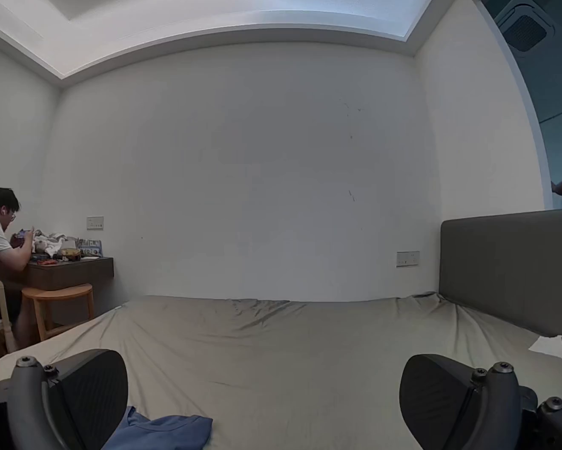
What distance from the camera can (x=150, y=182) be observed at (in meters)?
1.45

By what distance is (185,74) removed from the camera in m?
1.49

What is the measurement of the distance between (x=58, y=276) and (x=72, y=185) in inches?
36.10

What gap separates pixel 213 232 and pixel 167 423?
3.819 feet

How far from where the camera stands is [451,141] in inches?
50.55

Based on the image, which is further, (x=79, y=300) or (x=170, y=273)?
(x=170, y=273)

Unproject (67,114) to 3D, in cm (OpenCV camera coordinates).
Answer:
(-189.4, -102.9, 146.4)

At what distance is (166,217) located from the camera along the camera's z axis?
4.734 feet

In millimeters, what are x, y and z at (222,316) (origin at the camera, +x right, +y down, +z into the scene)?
(-286, 453, 1115)

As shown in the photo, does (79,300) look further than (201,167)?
No

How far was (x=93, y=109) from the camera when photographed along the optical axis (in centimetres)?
146.8

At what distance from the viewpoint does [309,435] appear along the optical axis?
37.3 cm

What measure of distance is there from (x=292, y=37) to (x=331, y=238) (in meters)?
1.50

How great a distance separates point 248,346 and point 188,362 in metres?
0.23

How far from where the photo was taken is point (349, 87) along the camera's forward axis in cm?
149.8

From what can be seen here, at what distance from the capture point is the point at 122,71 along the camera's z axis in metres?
1.49

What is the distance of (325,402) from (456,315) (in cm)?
91.7

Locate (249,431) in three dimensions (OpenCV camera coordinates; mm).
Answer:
(-59, 430, 380)

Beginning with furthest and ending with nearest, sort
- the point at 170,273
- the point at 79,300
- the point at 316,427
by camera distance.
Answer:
the point at 170,273
the point at 79,300
the point at 316,427

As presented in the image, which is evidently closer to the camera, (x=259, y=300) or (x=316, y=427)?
(x=316, y=427)

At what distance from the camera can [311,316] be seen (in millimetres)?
1158

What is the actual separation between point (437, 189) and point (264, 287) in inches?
53.10

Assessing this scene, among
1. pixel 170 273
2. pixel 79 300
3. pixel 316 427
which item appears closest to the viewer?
pixel 316 427
